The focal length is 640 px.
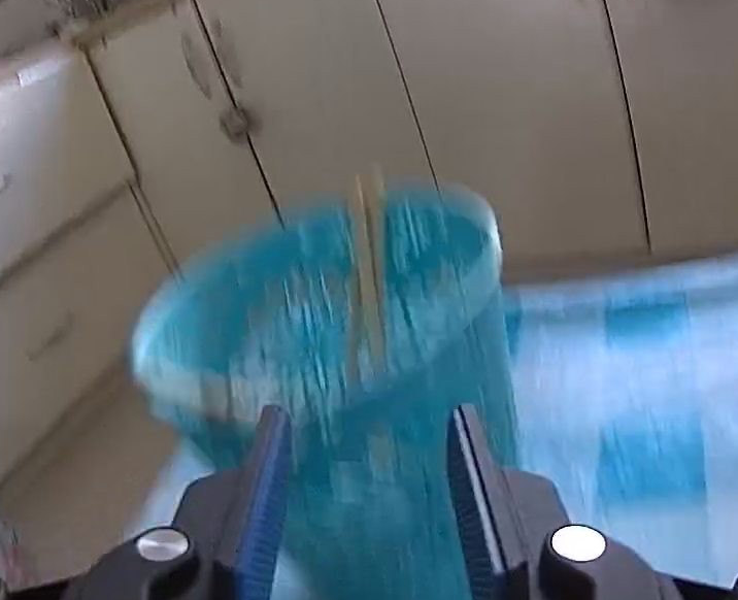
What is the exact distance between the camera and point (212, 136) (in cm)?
127.6

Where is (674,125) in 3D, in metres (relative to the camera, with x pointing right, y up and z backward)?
(0.489, 0.275, -0.902)

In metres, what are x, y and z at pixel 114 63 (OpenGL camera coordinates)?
(-0.567, 0.520, -1.259)

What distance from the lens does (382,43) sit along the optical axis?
102.9cm

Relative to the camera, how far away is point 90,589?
6.9 cm

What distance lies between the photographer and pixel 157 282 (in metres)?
1.508

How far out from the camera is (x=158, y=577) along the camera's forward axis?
7.2 cm

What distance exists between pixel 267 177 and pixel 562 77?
634 mm

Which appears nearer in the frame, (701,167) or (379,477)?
(379,477)

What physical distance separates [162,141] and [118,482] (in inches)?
29.10

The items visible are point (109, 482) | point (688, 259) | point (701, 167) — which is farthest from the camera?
point (109, 482)

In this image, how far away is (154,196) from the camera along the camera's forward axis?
4.742 ft

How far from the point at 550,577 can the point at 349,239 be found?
199 millimetres

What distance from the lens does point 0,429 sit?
1.096 metres

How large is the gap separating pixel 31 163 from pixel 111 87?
279 mm

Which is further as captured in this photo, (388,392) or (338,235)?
(338,235)

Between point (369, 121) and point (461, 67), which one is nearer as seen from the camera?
point (461, 67)

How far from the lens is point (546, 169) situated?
1046mm

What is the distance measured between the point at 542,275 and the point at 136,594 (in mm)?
1170

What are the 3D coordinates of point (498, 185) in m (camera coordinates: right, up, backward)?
(0.230, 0.204, -1.101)

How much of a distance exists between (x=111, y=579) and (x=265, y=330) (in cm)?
19.3

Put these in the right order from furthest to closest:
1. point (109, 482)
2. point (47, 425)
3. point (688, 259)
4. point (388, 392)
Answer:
point (47, 425) > point (109, 482) > point (688, 259) > point (388, 392)

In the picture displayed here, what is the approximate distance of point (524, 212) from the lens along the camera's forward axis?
111.5 centimetres
